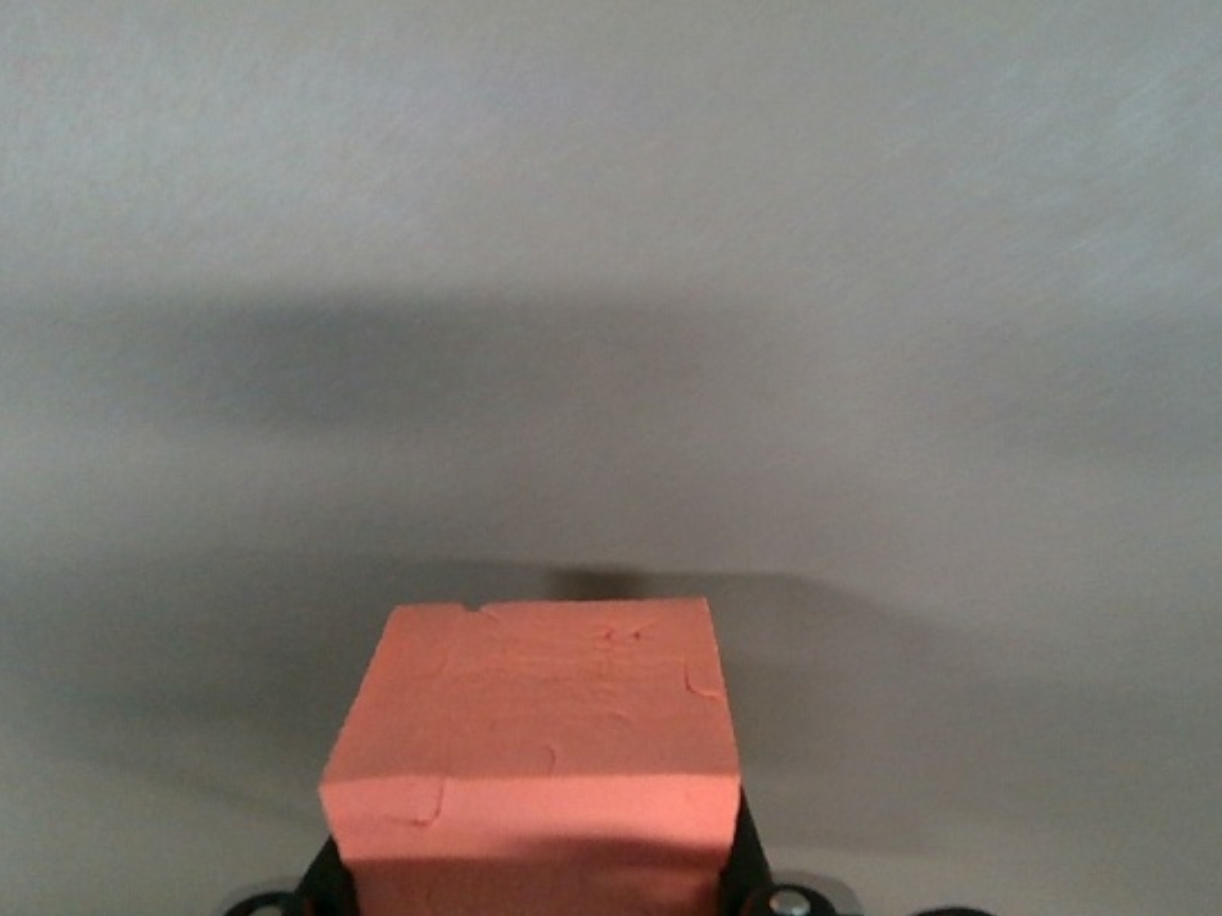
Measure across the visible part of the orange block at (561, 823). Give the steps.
Physical size ≈ 5.8 cm
Opposite edges: (332, 829), (735, 820)
Size in the image = √((735 - 332)² + (829 - 820)²) = 403 px
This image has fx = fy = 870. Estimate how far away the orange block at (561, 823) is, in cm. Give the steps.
Depth = focal length × physical size / size in the image = 870 × 5.8 / 403 = 12.5 cm
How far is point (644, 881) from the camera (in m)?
0.13
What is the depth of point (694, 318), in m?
0.19
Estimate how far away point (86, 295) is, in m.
0.21
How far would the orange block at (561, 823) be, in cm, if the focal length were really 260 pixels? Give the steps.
Depth = focal length × physical size / size in the image = 260 × 5.8 / 403 = 3.7 cm
